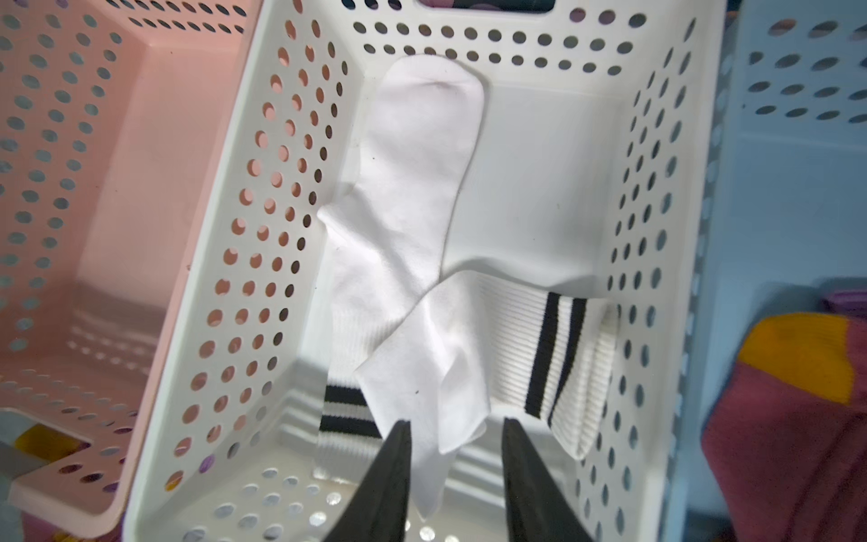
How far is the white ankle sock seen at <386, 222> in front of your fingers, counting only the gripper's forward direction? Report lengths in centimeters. 14.1 cm.
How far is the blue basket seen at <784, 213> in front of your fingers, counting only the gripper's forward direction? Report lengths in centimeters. 11.4 cm.
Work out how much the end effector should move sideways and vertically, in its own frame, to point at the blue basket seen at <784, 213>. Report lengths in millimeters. 201 mm right, then 32 mm up.
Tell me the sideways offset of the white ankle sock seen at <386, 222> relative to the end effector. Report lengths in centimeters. 4.4 cm left.
